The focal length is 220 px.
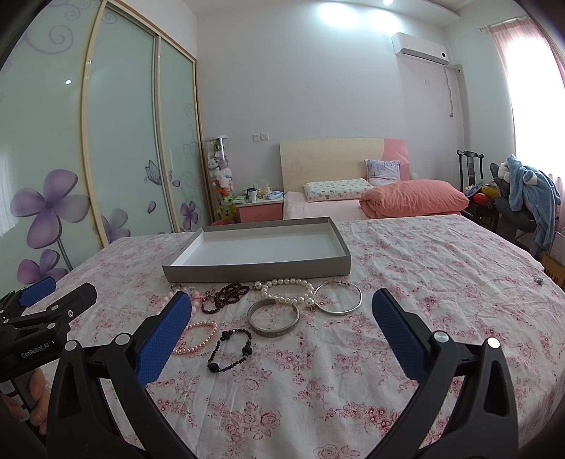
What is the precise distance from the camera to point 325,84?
6.594 feet

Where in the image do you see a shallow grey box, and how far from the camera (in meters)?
(258, 272), 0.334 meters

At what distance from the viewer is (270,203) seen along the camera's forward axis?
2114mm

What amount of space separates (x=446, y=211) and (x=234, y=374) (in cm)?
145.2

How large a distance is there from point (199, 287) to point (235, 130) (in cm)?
225.9

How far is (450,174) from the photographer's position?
7.386ft

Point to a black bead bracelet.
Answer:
(230,350)

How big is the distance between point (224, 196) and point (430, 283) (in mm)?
2227

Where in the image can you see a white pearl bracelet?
(288,291)

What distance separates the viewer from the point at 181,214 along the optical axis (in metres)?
1.78

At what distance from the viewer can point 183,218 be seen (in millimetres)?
1820

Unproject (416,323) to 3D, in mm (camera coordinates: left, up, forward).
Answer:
(-54, -38, 69)

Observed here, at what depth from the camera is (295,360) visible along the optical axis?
196 mm

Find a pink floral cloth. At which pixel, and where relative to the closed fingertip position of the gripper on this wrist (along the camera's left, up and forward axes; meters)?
[423, 281], offset (-0.220, -0.046, 0.152)

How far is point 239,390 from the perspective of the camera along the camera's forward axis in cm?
16.3

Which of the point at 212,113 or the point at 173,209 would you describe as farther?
the point at 212,113

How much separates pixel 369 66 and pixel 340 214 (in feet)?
6.38

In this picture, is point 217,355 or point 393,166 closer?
point 217,355

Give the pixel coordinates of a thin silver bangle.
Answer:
(338, 298)

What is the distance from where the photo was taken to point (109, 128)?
886 mm

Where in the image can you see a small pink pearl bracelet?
(197, 338)

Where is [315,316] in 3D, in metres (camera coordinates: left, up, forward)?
(-0.042, -0.110, 0.258)

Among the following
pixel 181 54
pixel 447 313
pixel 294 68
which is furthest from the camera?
pixel 294 68
